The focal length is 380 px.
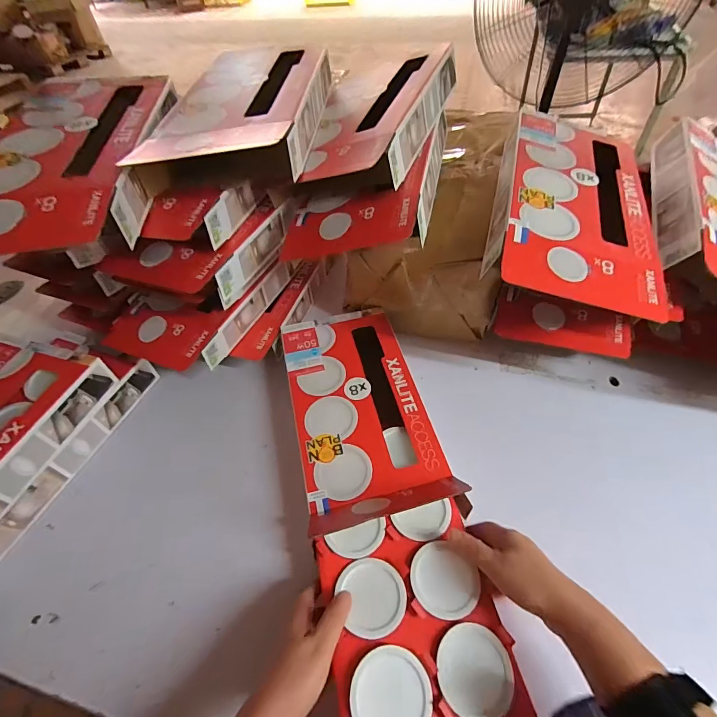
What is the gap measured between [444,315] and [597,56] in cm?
143.4

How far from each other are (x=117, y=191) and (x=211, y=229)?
104mm

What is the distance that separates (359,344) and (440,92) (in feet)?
1.33

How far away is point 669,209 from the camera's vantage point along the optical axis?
53.9cm

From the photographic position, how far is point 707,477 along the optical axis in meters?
0.51

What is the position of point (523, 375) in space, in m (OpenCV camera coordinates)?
(0.276, 0.029, 0.639)

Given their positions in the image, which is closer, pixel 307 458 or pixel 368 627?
pixel 368 627

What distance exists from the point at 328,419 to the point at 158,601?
0.31 m

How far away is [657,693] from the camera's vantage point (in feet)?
0.91

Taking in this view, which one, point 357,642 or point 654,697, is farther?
point 357,642

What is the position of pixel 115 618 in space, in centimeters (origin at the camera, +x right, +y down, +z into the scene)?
(-30.3, 32.4, 48.0)

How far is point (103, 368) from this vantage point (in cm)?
56.8

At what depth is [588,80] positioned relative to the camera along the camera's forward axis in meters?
1.43

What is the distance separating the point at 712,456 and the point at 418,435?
41.2 cm

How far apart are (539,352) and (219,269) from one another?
1.783ft

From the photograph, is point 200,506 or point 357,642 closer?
point 357,642

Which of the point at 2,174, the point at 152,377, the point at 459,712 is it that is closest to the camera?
the point at 459,712

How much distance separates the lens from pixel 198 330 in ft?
1.96

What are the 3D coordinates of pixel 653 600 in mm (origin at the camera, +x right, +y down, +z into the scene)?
(357, 292, 463)

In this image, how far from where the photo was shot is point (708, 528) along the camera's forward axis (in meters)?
0.48

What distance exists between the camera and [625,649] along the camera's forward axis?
0.986 feet

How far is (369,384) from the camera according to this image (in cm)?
57.1

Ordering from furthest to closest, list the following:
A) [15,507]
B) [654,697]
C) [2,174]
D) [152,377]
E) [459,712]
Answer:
[152,377] > [15,507] > [2,174] > [459,712] > [654,697]
